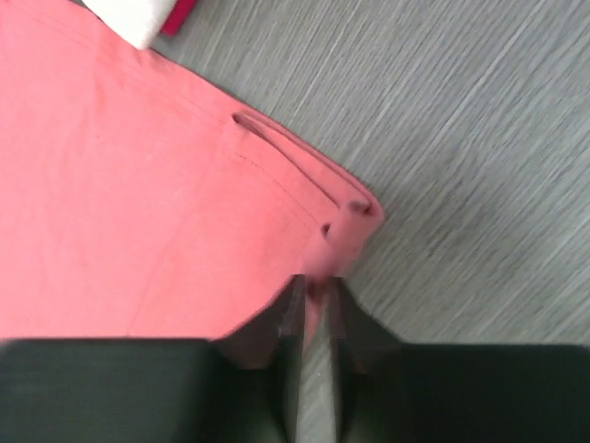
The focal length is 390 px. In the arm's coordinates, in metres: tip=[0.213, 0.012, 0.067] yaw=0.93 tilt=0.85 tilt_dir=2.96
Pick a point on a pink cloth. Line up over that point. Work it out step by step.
Pink cloth: pixel (162, 206)
Where the gripper would land: (366, 263)
Error right in the picture: about -0.139 m
Error up in the picture: about 0.025 m
Picture right, in the arm's axes = (cos(yaw), sin(yaw)) = (cos(0.93), sin(0.93)) = (0.598, 0.802)
Picture up, in the arm's axes = (-sin(yaw), cos(yaw)) = (-0.802, 0.598)
Move = error right * picture right + error up * picture up = -0.139 * (0.598, 0.802) + 0.025 * (-0.802, 0.598) = (-0.103, -0.097) m
New position = tip + move = (0.213, 0.012) + (-0.103, -0.097) = (0.110, -0.085) m
Distance to move = sqrt((-0.103)^2 + (-0.097)^2) = 0.141 m
Lined up before the move (within 0.02 m)? 0.141 >= 0.02, so no
